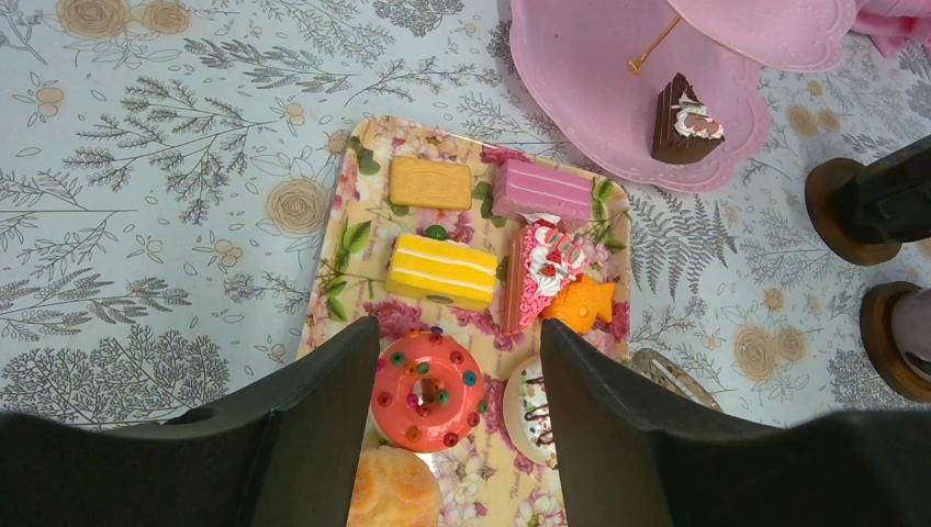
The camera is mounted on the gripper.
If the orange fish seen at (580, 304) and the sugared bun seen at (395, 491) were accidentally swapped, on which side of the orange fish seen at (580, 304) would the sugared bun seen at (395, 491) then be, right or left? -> Right.
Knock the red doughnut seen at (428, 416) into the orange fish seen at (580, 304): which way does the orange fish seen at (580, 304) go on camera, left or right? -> Right.
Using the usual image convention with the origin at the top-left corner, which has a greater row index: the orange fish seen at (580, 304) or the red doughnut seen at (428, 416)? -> The red doughnut.
